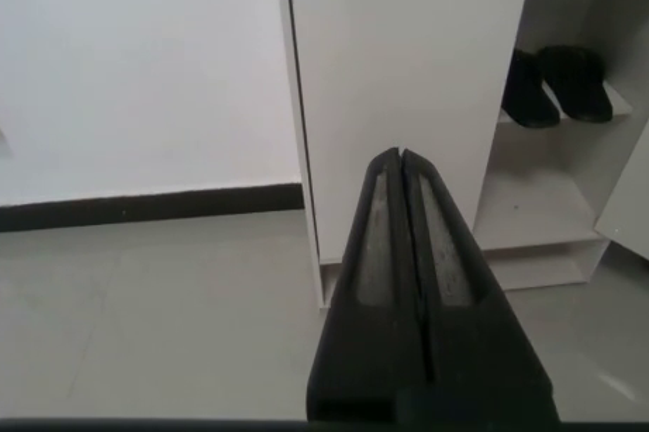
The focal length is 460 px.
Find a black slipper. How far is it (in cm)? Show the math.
Pixel: (572, 66)
Endpoints: (552, 89), (603, 79)
Size in pixels = √((603 − 552)² + (89 − 79)²) = 52 px
True size ≈ 7.8 cm
Depth = focal length × true size ÷ size in pixels = 460 × 7.8 ÷ 52 = 69.0 cm
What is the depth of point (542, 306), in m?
0.803
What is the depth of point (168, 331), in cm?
76.0
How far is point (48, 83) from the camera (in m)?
0.732
